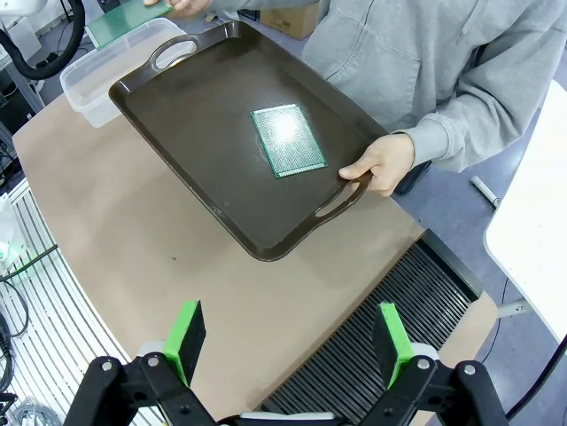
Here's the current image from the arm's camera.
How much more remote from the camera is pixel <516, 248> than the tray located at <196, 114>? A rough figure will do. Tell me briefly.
Close to 7 inches.
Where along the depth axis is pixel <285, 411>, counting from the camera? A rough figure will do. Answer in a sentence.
It's about 18 inches away.
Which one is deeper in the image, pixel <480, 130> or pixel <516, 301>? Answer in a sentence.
The farther one is pixel <516, 301>.
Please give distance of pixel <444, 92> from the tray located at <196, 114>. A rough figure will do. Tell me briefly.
Looks like 18 inches.
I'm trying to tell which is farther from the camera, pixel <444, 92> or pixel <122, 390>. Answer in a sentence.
Pixel <444, 92> is the more distant one.
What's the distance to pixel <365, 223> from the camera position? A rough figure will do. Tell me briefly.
Around 25 inches.
